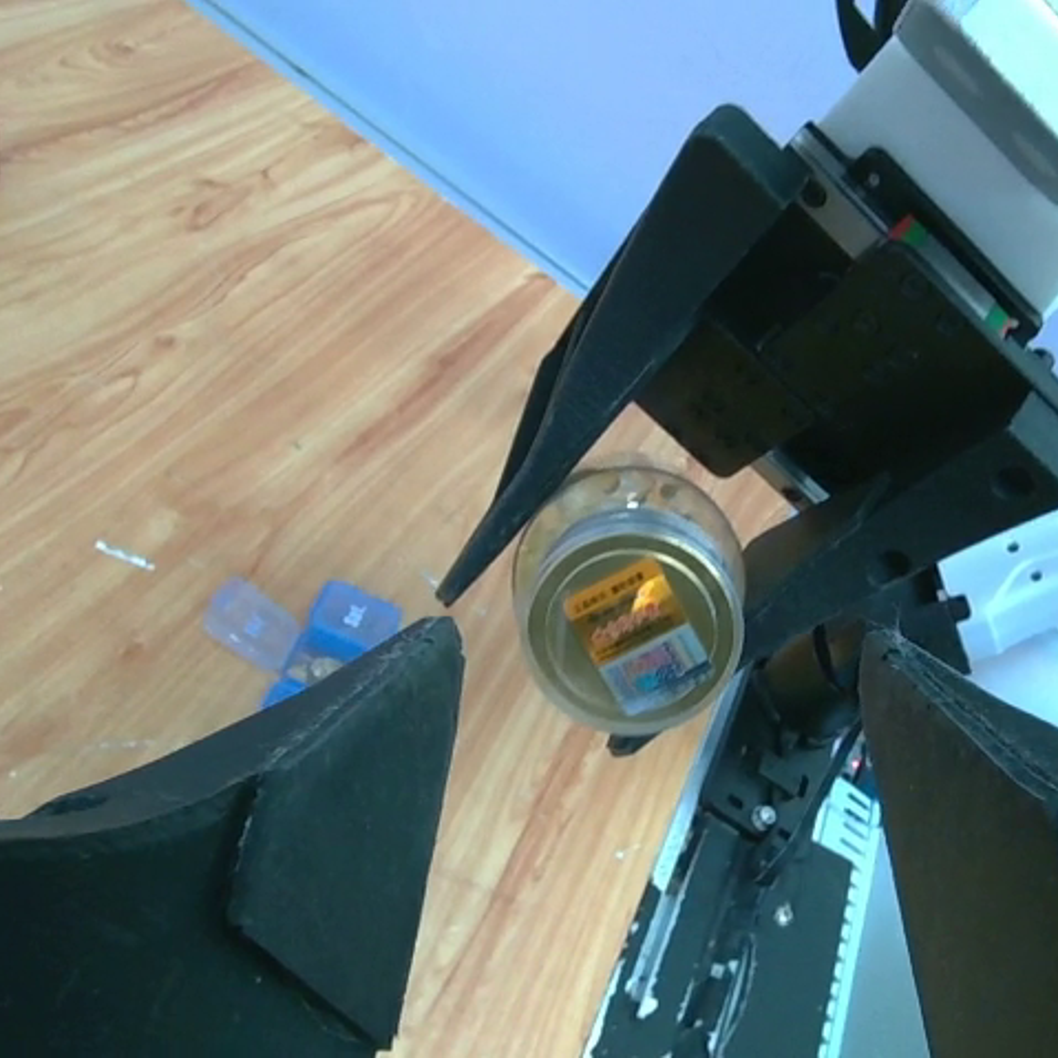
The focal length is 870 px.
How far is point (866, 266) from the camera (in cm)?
16.5
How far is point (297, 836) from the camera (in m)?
0.084
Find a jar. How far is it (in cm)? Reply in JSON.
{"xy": [628, 566], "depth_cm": 15.0}
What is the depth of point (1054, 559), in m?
0.415
